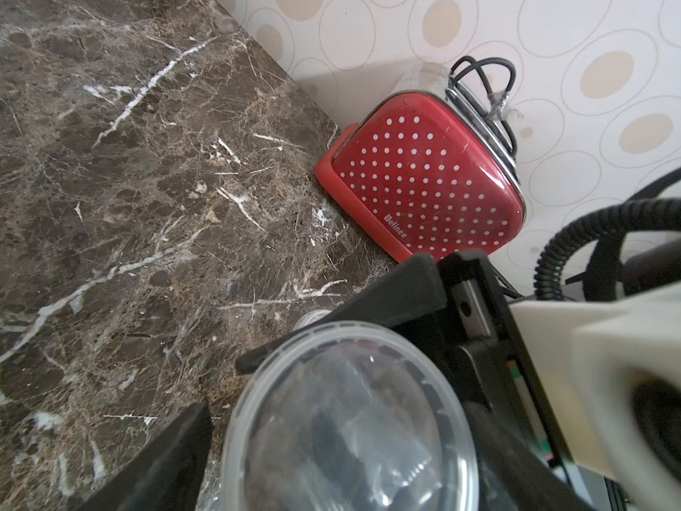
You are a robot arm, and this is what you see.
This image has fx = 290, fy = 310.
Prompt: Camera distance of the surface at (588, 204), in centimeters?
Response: About 54.0 centimeters.

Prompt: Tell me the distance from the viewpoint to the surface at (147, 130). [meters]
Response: That's 0.308 meters.

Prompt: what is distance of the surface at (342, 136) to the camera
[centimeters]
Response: 46.9 centimeters.

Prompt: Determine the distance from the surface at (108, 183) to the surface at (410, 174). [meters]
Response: Somewhere around 0.327 meters.

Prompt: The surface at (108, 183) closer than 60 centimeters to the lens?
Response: Yes

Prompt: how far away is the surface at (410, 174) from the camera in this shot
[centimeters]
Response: 36.7 centimeters or so.

